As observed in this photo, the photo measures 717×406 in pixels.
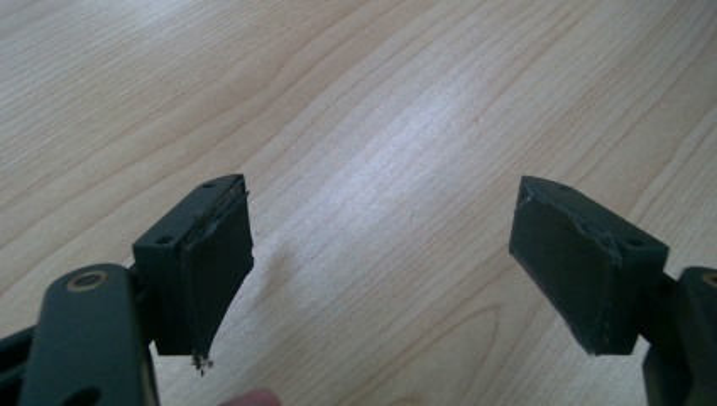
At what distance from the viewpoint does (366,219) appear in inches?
5.27

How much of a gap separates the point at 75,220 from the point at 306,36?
4.58 inches

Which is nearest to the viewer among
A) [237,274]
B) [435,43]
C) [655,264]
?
[655,264]

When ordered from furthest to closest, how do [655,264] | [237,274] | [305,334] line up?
[305,334]
[237,274]
[655,264]

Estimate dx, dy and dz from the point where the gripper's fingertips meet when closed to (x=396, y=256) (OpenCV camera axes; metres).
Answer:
(0.009, 0.023, 0.022)

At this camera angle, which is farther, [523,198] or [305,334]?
[305,334]

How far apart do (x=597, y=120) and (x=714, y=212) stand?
0.054 m

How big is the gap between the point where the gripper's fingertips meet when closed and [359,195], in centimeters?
3.0

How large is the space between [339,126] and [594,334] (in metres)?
0.108

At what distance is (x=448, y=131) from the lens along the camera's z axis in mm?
147

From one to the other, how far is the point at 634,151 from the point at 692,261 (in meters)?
0.046

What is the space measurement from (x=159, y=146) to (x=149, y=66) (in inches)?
1.53

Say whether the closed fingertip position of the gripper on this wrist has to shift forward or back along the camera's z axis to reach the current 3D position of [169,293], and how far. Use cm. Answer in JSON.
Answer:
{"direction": "back", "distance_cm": 3.7}

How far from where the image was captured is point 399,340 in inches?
4.74

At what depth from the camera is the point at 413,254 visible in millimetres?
130

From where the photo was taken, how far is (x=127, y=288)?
2.59 inches

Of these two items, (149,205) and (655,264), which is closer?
(655,264)

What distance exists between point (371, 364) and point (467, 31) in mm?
145

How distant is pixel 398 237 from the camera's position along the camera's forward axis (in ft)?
0.433

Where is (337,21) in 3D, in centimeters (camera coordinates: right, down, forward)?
(-1.0, -8.2, 16.5)

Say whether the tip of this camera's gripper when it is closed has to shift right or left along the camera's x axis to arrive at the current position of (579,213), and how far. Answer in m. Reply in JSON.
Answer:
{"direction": "right", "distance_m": 0.043}

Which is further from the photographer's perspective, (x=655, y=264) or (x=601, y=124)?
(x=601, y=124)

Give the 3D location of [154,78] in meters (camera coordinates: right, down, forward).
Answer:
(-0.085, -0.052, 0.151)

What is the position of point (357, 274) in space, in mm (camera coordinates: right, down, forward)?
(0, 25, 127)

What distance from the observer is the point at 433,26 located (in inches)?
6.52

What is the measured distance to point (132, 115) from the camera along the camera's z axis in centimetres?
14.5

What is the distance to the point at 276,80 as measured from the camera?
0.153m
